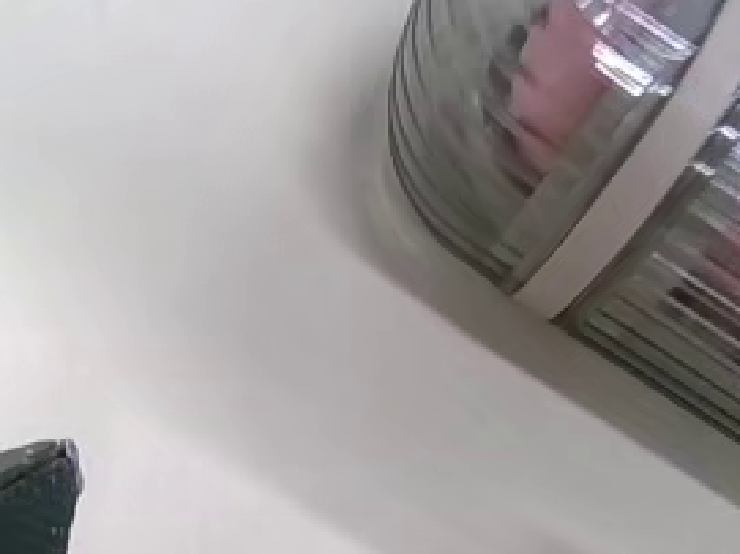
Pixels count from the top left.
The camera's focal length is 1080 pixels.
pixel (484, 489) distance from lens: 0.128 metres
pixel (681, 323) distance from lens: 0.133 metres
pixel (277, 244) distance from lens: 0.143 metres
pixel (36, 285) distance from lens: 0.125 metres
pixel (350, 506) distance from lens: 0.121 metres
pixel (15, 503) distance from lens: 0.082 metres
